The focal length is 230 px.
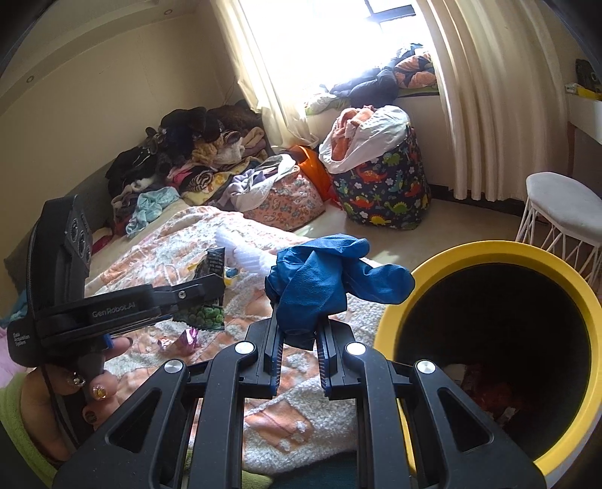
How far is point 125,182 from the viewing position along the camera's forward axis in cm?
136.8

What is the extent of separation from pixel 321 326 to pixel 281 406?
0.490 feet

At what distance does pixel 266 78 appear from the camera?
53.28 inches

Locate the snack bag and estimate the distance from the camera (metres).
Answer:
[208, 316], 0.161 metres

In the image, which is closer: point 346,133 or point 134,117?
point 346,133

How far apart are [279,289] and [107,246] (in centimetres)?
181.1

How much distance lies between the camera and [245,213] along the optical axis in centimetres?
144.7

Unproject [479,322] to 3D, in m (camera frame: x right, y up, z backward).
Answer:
(0.241, -0.102, -0.229)

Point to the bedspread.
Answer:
(263,414)

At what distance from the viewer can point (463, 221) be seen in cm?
99.6

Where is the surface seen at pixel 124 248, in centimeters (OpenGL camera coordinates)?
(-92.4, -0.7, -96.4)

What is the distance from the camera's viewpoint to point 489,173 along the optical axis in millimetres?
787

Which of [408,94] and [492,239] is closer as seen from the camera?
[492,239]

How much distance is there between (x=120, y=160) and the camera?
4.513ft

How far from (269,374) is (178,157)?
70.94 inches

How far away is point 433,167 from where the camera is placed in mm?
1102

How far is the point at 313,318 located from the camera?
0.298 feet

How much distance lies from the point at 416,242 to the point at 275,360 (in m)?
1.116

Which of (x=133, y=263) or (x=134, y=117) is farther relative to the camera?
(x=134, y=117)

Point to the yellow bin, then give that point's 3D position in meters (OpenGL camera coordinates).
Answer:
[489, 250], at (0.227, -0.004, -0.207)

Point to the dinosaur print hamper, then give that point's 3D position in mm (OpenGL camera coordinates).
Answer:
[384,188], at (394, 273, -1007)
